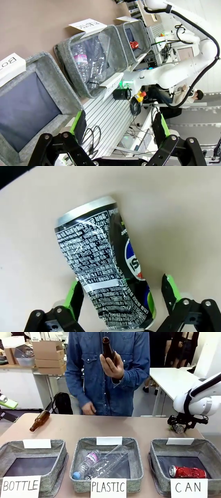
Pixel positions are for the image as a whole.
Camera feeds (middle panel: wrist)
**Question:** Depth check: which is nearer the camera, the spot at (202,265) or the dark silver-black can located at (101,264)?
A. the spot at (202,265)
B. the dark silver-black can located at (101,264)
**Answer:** B

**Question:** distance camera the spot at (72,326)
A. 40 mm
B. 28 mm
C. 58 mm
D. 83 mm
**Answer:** D

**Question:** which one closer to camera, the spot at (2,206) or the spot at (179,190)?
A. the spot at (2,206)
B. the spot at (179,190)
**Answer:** B

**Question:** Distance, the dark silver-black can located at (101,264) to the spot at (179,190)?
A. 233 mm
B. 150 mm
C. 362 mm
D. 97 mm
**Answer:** D

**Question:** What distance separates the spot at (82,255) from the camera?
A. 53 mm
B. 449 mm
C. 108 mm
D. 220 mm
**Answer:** C

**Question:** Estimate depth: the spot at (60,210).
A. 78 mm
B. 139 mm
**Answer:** B

